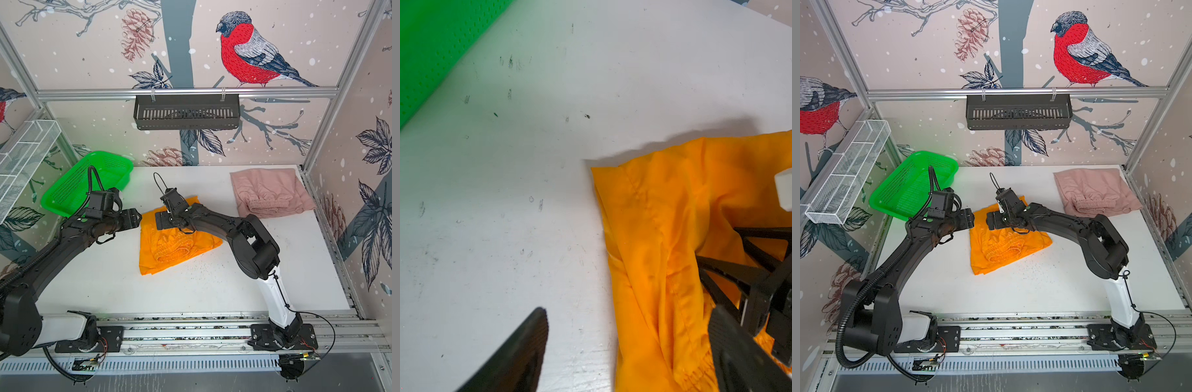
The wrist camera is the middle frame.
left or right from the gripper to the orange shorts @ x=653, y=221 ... right
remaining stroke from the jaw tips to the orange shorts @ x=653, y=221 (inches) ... 4.8
